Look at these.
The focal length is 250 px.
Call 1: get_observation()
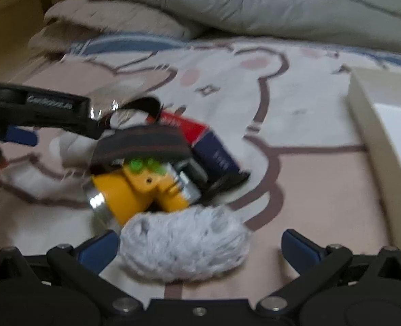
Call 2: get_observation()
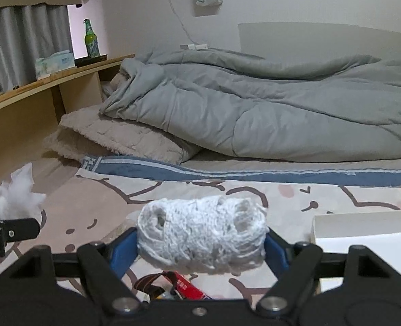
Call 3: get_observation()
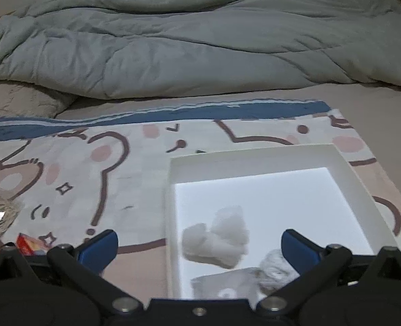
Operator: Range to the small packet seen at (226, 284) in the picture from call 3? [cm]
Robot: 25.1
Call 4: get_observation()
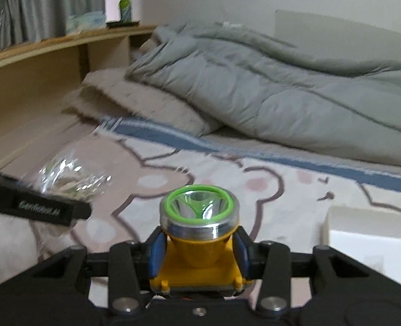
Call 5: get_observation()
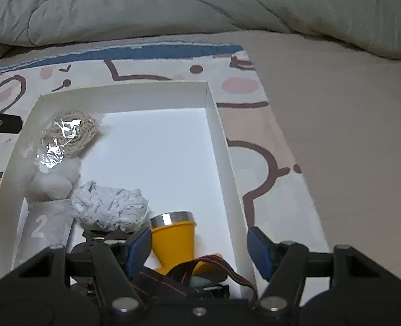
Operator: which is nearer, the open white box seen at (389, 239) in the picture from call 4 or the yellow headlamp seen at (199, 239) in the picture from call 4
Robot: yellow headlamp
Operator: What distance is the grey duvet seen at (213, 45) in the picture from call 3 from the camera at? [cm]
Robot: 63.3
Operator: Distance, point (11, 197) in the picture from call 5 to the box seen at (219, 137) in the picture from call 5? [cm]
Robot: 27.8
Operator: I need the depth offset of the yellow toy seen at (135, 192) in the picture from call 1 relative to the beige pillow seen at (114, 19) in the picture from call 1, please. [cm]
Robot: -36.2
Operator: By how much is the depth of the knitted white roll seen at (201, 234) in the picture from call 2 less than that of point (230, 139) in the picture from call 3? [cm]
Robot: 35.2
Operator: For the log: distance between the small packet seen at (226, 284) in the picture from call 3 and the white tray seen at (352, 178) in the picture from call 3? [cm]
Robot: 24.6
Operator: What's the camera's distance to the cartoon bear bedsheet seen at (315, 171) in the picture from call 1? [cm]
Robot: 21.1
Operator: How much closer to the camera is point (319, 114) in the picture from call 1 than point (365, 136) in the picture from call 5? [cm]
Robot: 12.8
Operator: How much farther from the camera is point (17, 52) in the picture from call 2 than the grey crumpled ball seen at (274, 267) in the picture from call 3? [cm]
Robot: 59.1
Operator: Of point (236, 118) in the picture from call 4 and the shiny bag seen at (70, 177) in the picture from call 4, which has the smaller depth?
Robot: shiny bag seen at (70, 177) in the picture from call 4
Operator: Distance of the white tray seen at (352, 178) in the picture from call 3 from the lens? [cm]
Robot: 33.5
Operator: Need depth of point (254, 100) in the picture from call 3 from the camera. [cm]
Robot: 58.7
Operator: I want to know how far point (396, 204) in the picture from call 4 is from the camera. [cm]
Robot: 41.6
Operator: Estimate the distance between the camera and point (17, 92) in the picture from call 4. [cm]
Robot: 76.6
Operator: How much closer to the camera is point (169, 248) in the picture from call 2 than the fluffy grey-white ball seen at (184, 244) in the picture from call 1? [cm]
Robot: 2.9
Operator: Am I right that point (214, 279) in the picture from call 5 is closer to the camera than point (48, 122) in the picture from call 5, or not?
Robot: Yes.
